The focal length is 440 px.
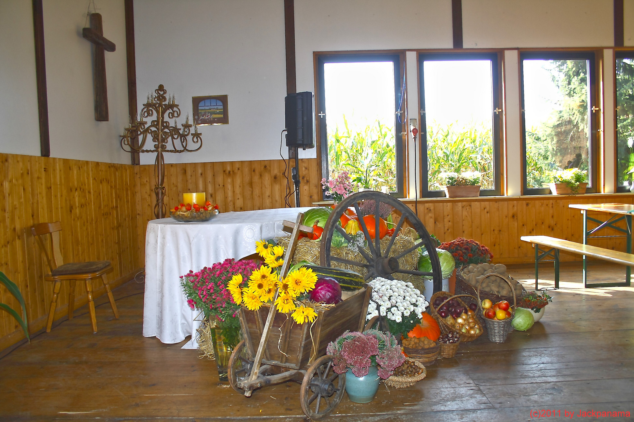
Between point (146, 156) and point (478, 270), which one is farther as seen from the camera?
point (146, 156)

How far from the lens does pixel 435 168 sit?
539cm

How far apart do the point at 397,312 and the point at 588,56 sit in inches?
196

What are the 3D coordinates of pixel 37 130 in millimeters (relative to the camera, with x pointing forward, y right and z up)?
(3398, -2172, 625)

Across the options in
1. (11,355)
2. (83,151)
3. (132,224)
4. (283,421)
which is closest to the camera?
(283,421)

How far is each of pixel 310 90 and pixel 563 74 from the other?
10.4 feet

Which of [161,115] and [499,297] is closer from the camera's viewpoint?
[499,297]

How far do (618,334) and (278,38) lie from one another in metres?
4.43

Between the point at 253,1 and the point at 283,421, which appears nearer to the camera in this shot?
the point at 283,421

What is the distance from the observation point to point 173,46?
518 cm

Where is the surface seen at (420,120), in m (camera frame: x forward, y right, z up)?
(5.32, 1.26, 1.11)

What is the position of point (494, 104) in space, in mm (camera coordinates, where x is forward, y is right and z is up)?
(5414, 2194, 1326)

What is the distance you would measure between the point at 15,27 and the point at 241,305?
9.10 feet

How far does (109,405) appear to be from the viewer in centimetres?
205

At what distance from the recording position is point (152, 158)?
5.25 m

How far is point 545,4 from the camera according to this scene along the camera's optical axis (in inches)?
209

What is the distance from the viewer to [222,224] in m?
2.73

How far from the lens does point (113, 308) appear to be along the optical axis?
3.40 metres

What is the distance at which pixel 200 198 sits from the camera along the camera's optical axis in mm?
2957

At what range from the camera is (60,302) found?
3555 millimetres

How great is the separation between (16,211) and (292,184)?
285 centimetres

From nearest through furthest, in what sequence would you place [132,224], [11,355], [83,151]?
[11,355] → [83,151] → [132,224]

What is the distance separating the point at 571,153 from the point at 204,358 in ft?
16.5
